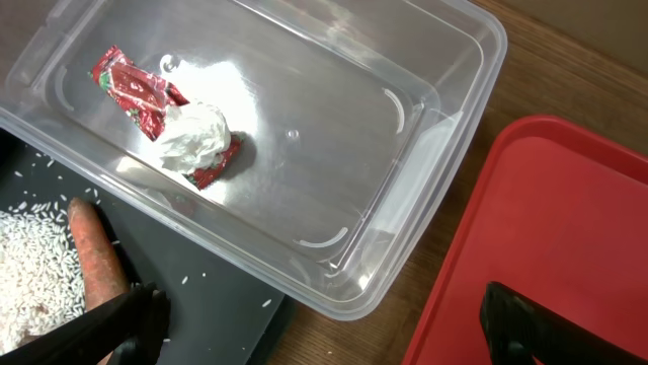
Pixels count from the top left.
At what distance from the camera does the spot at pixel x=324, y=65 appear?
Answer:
The depth is 28.1 cm.
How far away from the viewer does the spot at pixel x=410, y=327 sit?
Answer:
Maybe 25.7 cm.
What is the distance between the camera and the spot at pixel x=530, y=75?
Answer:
That's 29.3 cm.
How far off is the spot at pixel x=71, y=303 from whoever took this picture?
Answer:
The camera is 24.6 cm from the spot at pixel x=71, y=303.
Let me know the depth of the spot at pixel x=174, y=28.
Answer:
It's roughly 28.4 cm from the lens.
